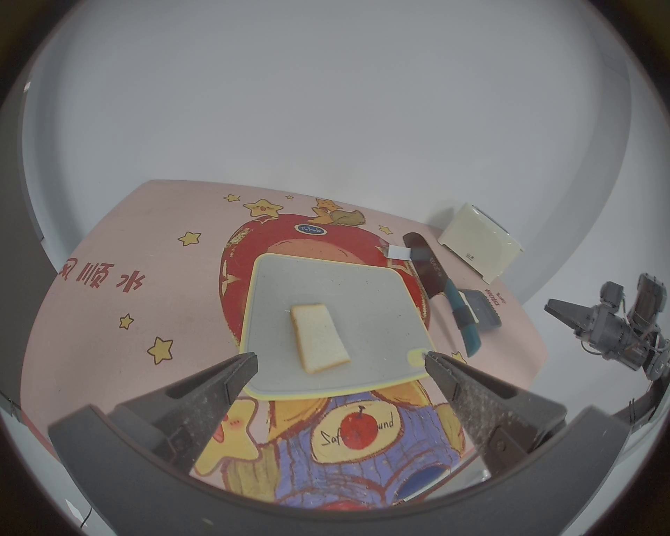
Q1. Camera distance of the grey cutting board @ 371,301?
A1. 27.2 centimetres

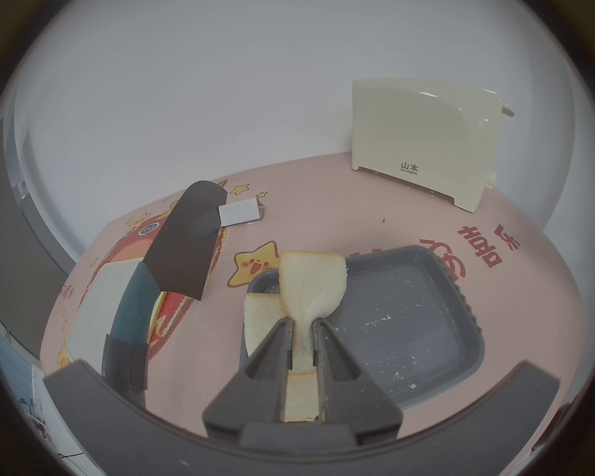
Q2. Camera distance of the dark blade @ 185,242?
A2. 13.4 centimetres

